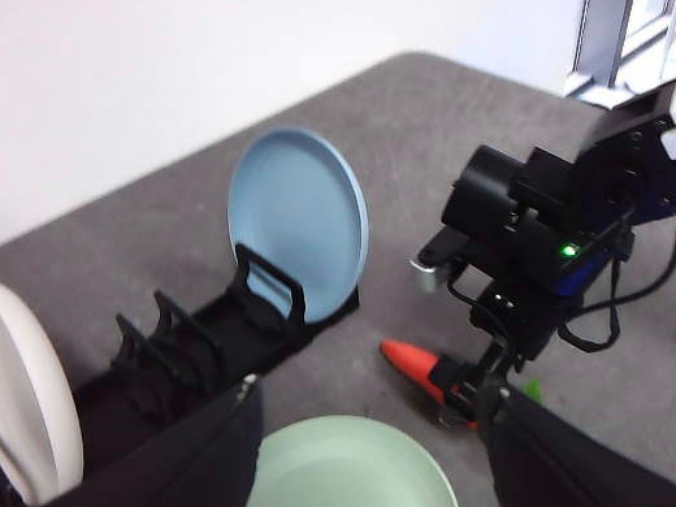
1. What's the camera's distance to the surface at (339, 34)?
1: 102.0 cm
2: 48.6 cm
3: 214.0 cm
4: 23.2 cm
1
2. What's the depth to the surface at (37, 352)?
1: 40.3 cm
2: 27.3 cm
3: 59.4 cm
1
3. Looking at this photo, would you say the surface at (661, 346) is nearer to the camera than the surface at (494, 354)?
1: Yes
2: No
2
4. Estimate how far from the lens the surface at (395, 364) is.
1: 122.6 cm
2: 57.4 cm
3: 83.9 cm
2
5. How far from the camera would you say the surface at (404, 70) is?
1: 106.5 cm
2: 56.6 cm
1
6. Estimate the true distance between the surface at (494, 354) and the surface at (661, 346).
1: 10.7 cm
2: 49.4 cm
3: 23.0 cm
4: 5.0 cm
3
